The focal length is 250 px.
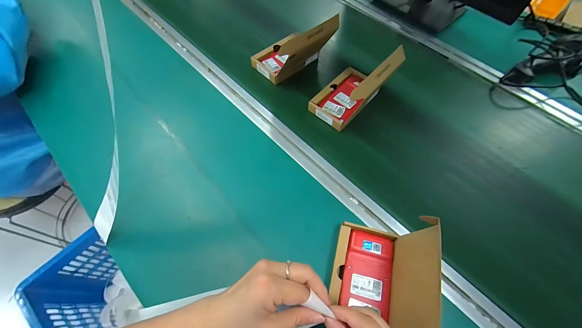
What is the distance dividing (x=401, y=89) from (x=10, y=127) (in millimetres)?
863

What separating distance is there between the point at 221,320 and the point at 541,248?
1.464 feet

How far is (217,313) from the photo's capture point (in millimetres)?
239

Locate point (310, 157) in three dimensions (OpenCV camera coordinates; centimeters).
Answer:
(3.5, -1.2, 45.6)

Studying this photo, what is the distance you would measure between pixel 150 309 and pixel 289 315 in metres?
0.217

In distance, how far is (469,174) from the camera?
492mm

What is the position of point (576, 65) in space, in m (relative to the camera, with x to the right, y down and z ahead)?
(0.598, -0.205, 0.531)

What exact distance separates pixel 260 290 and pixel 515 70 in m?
0.657

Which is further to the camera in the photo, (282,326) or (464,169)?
(464,169)

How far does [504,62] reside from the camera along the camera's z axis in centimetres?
57.0

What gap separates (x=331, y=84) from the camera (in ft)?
1.647

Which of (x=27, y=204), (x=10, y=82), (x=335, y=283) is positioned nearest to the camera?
(x=335, y=283)

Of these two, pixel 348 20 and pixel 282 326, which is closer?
pixel 282 326

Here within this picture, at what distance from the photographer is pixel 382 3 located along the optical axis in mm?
682

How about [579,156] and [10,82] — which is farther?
[579,156]

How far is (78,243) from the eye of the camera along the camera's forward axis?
70.1cm

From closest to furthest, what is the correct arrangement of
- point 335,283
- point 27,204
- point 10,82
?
1. point 335,283
2. point 10,82
3. point 27,204

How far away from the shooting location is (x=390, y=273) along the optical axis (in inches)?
13.34

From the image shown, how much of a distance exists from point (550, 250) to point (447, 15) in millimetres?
572

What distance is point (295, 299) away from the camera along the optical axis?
23.2 cm

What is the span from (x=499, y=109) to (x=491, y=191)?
0.655 feet

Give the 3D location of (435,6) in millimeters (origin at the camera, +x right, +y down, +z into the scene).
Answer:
(381, -414, 668)

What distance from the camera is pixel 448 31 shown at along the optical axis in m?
0.655
